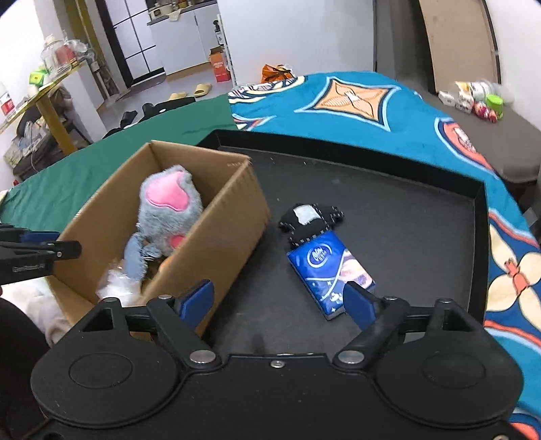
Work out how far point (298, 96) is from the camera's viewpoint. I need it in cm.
It's roughly 48.8 centimetres from the lens.
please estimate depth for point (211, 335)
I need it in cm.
Roughly 21.2 centimetres from the viewpoint.
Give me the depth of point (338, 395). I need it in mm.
Approximately 43 millimetres.
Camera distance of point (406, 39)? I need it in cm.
I'd estimate 48.0 centimetres.
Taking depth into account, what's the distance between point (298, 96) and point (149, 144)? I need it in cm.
Looks like 34.7 centimetres.
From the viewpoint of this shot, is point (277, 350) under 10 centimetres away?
No
